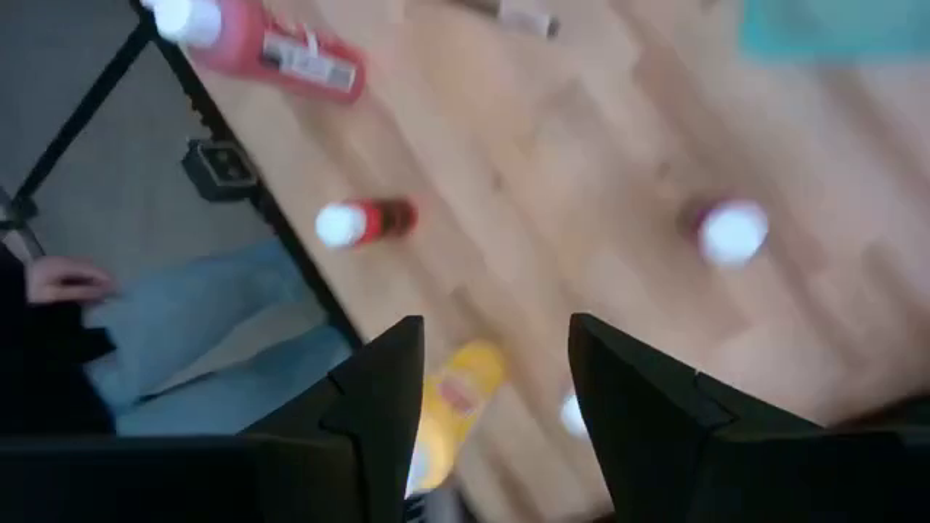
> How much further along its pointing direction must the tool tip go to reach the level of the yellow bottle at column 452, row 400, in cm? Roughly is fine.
15 centimeters.
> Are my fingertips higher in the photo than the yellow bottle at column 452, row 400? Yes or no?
Yes.
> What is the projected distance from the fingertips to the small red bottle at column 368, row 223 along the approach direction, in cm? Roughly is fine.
22 centimeters.
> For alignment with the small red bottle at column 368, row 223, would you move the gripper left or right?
Left.
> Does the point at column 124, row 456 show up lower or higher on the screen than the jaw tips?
Lower.
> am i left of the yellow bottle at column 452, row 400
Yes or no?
No.
